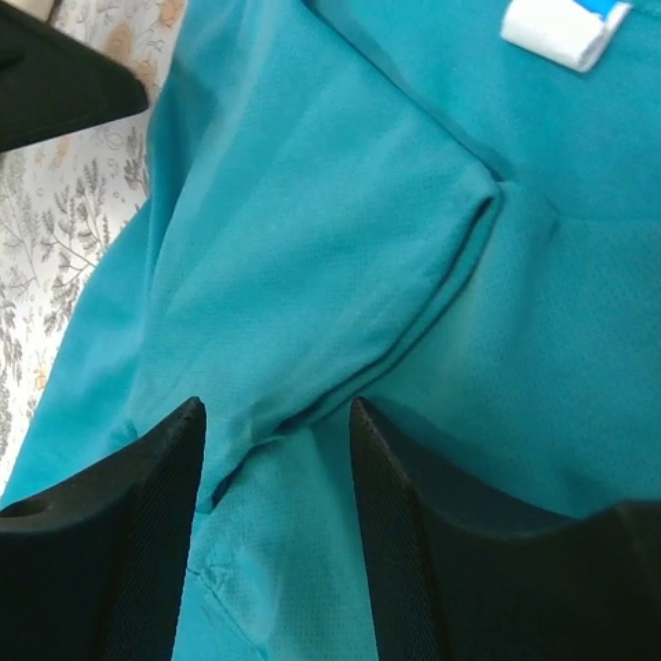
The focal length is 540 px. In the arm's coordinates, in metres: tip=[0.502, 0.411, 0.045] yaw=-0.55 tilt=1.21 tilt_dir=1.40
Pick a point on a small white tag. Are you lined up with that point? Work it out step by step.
Small white tag: at (561, 30)
Where the gripper would land if lowered straight down: (292, 407)
Error right in the image ~ 0.077 m
Error up in the image ~ 0.079 m
Image right, in the arm's axes = (cos(yaw), sin(yaw)) = (cos(-0.55), sin(-0.55)) = (0.853, -0.523)
Image up, in the arm's axes = (-sin(yaw), cos(yaw)) = (0.523, 0.853)
Move = error right * image right + error up * image up = 0.077 * (0.853, -0.523) + 0.079 * (0.523, 0.853) = (0.107, 0.027) m
Target = tip + move = (0.502, 0.411) + (0.107, 0.027) = (0.609, 0.438) m
Distance to move = sqrt(0.107**2 + 0.027**2) = 0.110 m
Lined up (within 0.02 m)? 0.110 >= 0.02, so no
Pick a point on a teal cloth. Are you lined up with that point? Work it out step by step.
Teal cloth: at (450, 227)
Where the gripper would land if lowered straight down: (292, 407)
Error right in the image ~ 0.049 m
Error up in the image ~ 0.041 m
Image right, in the arm's axes = (cos(yaw), sin(yaw)) = (cos(-0.55), sin(-0.55)) = (0.853, -0.523)
Image up, in the arm's axes = (-sin(yaw), cos(yaw)) = (0.523, 0.853)
Move = error right * image right + error up * image up = 0.049 * (0.853, -0.523) + 0.041 * (0.523, 0.853) = (0.063, 0.009) m
Target = tip + move = (0.502, 0.411) + (0.063, 0.009) = (0.565, 0.420) m
Distance to move = sqrt(0.063**2 + 0.009**2) = 0.064 m
Lined up (within 0.02 m)? 0.064 >= 0.02, so no
